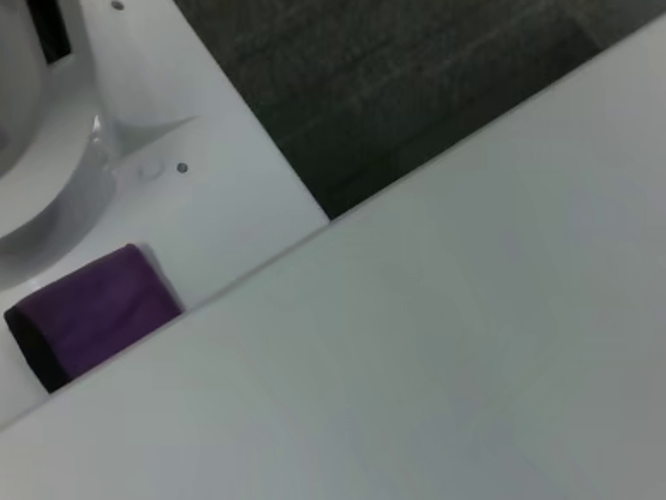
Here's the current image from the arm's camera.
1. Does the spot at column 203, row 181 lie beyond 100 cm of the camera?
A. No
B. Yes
A. No
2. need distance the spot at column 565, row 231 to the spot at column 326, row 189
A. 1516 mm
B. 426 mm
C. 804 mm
C. 804 mm
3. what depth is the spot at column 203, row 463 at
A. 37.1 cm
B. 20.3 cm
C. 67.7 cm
B. 20.3 cm
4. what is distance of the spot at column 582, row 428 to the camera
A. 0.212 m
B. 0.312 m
A. 0.212 m
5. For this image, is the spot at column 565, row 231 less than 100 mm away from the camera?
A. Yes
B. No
B. No
